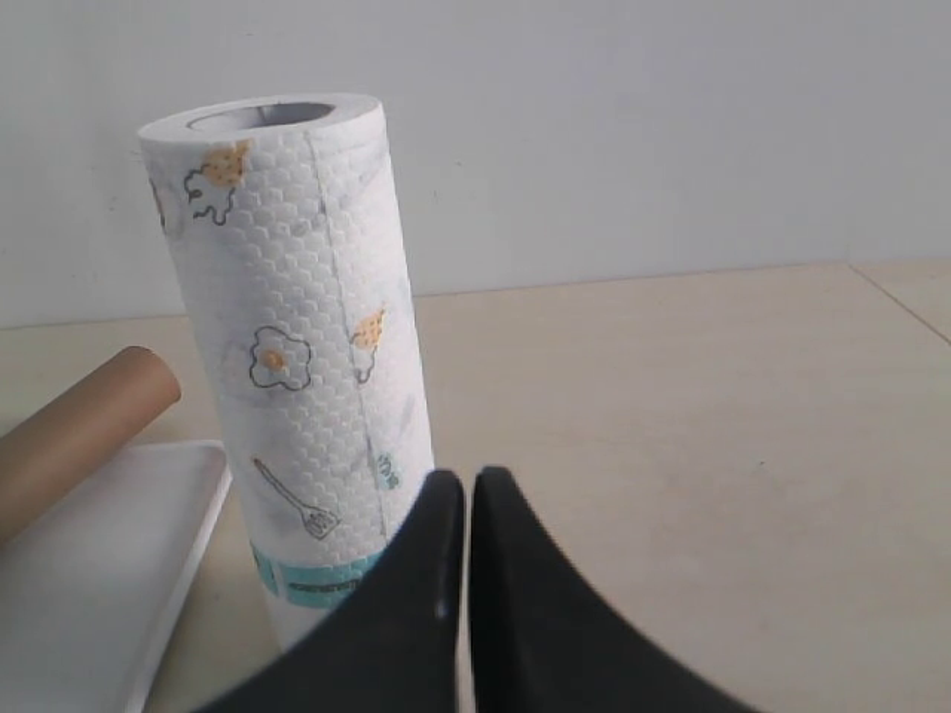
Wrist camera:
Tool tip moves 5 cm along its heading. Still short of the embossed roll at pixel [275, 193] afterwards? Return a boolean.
true
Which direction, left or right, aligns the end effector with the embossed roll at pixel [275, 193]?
left
